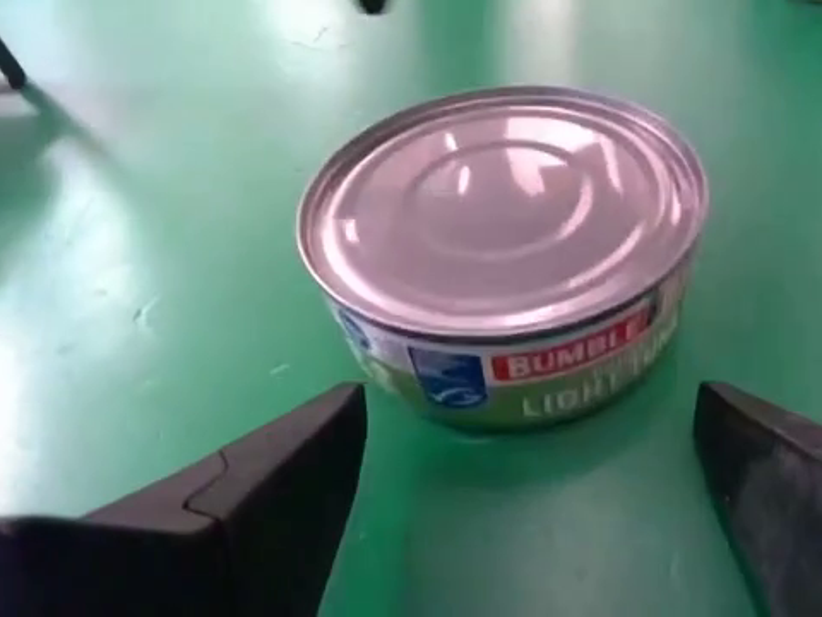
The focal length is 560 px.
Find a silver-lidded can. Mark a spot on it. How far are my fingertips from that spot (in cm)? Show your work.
Where the fingertips would meet: pixel (538, 410), depth ≈ 11.0 cm
Silver-lidded can: pixel (504, 213), depth ≈ 10.8 cm
Forward = object depth − fingertip depth = 10.8 − 11.0 = -0.2 cm
Right of the fingertips ≈ -0.7 cm
Down from the fingertips ≈ -3.8 cm
Distance = √(forward² + right² + down²) = √((-0.2)² + (-0.7)² + (-3.8)²) = 3.9 cm
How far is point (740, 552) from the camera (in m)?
0.090
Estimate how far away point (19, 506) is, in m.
0.114
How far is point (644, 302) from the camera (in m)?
0.096
